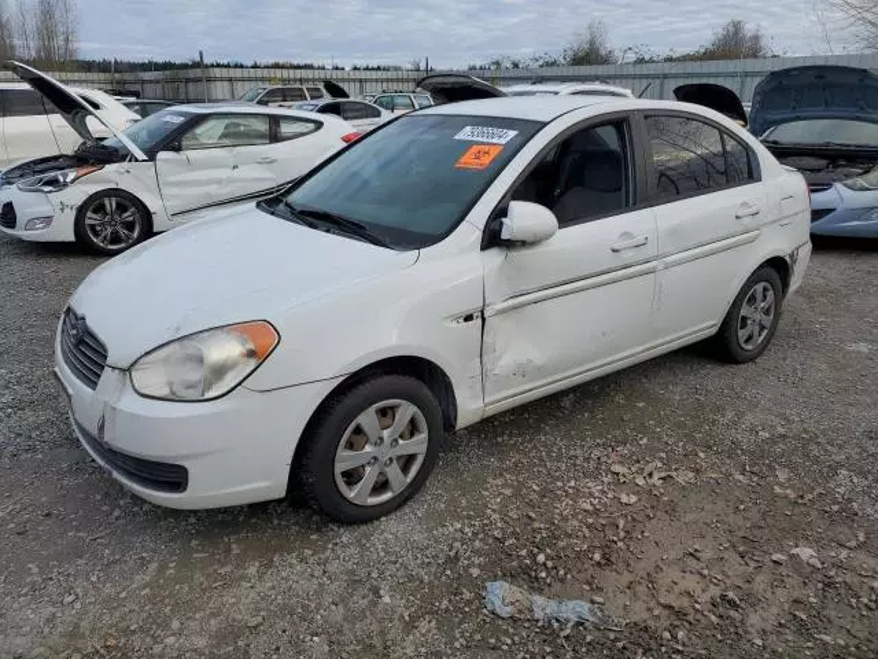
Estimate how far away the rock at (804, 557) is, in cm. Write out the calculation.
Endpoints: (792, 548), (822, 567)
Actual size ≈ 14.1 cm
Size in the image = √((822 - 792)² + (567 - 548)²) = 36 px
Focal length ≈ 710 px
Distance = focal length × actual size / size in the image = 710 × 14.1 / 36 = 278.1 cm
